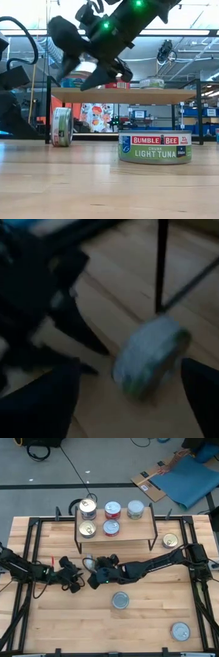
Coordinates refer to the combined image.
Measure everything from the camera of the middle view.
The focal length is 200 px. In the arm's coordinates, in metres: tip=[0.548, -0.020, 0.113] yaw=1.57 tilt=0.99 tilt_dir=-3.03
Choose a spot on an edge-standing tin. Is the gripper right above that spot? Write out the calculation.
Edge-standing tin: at (150, 356)
Spot straight below the gripper: (140, 414)
Gap right in the image ≈ 0.015 m
Gap up in the image ≈ 0.036 m
Image right, in the arm's axes = (cos(yaw), sin(yaw)) = (cos(1.57), sin(1.57)) = (0.001, 1.000)
Image up, in the arm's axes = (-sin(yaw), cos(yaw)) = (-1.000, 0.001)
Move = gap right × image right + gap up × image up = 0.015 × (0.001, 1.000) + 0.036 × (-1.000, 0.001) = (-0.036, 0.015) m
Goal = tip + move = (0.548, -0.020) + (-0.036, 0.015) = (0.512, -0.005) m
Length of the move = √((-0.036)² + 0.015²) = 0.039 m
Lined up (within 0.02 m)? 0.039 ≥ 0.02, so no
